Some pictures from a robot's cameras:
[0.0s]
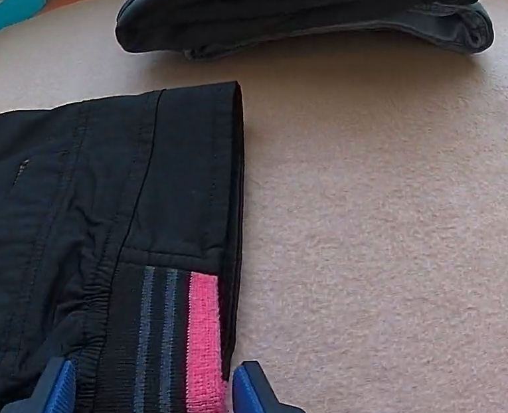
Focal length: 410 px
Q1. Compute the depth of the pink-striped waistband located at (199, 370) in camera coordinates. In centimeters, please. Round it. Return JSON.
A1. {"answer_cm": 11}

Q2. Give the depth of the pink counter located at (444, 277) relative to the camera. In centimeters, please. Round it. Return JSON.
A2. {"answer_cm": 16}

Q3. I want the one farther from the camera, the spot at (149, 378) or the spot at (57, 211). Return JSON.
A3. {"answer": "spot at (57, 211)"}

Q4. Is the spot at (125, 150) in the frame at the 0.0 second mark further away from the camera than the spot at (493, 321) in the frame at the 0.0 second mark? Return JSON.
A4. {"answer": true}

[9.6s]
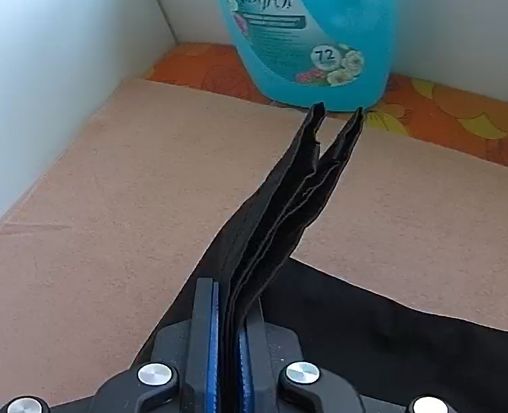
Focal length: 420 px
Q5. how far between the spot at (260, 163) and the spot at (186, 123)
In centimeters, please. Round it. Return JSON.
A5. {"answer_cm": 11}

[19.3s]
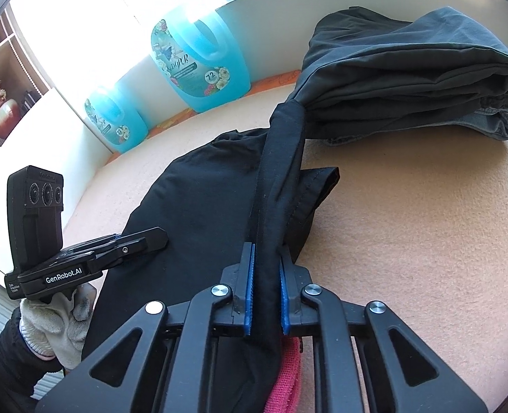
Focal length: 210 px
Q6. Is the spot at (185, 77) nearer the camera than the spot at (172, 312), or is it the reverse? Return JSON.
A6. {"answer": "spot at (172, 312)"}

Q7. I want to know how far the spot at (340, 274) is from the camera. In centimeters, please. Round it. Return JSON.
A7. {"answer_cm": 12}

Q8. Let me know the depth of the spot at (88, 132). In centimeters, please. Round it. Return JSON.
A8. {"answer_cm": 59}

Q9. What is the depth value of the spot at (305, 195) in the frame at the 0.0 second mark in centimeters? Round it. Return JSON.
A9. {"answer_cm": 19}

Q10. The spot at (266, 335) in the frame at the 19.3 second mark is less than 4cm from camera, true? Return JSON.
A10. {"answer": false}

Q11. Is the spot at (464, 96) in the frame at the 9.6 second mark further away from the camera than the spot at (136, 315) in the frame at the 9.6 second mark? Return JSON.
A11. {"answer": true}

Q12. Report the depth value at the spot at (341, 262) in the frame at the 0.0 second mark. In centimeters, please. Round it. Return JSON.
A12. {"answer_cm": 17}

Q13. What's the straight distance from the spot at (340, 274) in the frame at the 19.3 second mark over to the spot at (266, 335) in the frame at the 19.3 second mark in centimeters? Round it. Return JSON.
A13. {"answer_cm": 7}

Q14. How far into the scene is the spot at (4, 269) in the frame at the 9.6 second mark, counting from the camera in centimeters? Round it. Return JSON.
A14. {"answer_cm": 37}

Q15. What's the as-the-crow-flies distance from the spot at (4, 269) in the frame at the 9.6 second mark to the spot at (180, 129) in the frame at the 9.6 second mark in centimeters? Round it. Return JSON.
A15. {"answer_cm": 24}

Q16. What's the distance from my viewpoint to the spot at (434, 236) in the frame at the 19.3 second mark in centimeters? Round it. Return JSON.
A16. {"answer_cm": 10}

